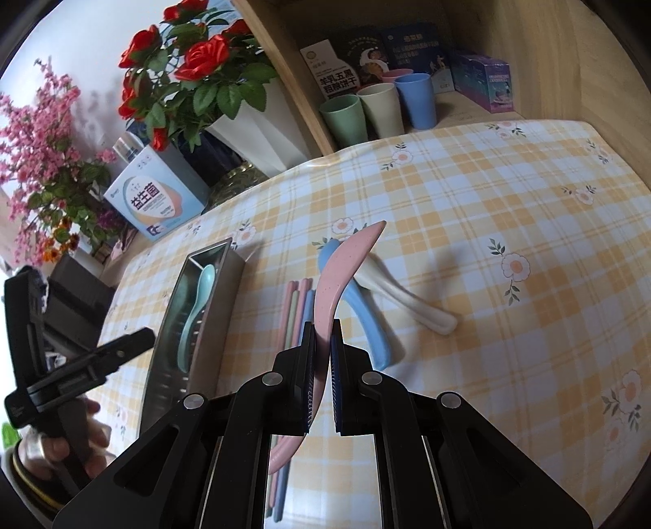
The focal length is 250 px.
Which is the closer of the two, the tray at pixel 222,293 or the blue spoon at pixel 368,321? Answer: That would be the blue spoon.
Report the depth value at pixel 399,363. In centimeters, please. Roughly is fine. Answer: 18cm from the camera.
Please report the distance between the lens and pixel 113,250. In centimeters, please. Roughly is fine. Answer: I'd say 88cm.
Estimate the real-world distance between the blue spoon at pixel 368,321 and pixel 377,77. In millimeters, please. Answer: Somewhere around 514mm.
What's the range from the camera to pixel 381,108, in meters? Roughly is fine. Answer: Maybe 0.35m.
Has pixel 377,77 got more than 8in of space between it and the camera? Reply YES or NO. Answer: YES
